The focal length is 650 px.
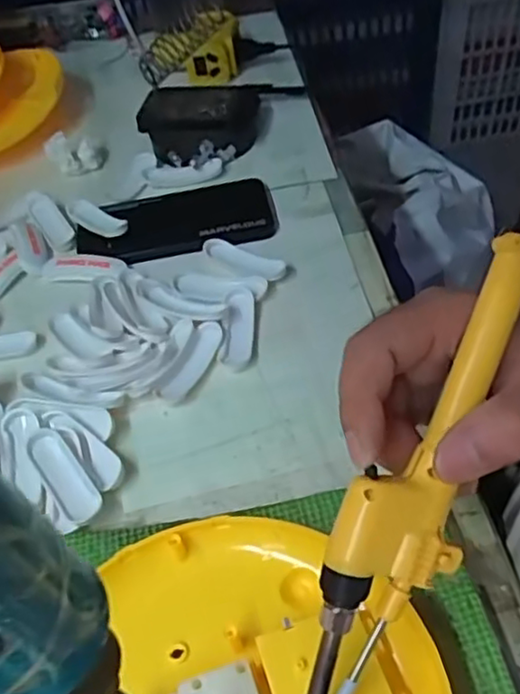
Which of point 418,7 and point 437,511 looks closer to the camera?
point 437,511

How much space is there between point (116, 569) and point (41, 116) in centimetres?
50.4

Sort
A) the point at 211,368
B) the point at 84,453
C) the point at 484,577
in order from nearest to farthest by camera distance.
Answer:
the point at 484,577 < the point at 84,453 < the point at 211,368

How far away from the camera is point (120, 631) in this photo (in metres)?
0.293

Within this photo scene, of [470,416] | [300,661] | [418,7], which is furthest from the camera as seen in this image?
[418,7]

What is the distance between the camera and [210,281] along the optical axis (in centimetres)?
49.2

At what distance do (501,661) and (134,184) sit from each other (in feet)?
1.584

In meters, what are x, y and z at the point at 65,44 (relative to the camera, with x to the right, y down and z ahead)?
(-0.225, -0.346, 0.806)

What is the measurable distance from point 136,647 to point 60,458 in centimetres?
13.7

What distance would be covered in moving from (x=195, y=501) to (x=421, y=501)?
17.8 cm

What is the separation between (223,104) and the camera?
62.1cm

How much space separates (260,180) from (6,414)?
298 mm

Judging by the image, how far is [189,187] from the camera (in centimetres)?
59.0

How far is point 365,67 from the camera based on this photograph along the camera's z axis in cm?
154.7

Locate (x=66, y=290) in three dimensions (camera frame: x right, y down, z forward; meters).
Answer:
(-0.149, -0.042, 0.516)

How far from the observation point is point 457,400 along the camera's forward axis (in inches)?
9.42

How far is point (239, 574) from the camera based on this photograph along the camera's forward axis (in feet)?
1.027

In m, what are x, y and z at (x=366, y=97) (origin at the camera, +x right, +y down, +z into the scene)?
(0.253, -0.583, 1.593)

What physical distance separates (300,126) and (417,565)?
0.504m

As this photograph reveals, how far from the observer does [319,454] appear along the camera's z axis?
39.0 cm

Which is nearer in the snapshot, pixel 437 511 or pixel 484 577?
pixel 437 511

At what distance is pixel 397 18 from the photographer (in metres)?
1.506

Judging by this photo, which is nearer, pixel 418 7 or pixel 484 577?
pixel 484 577
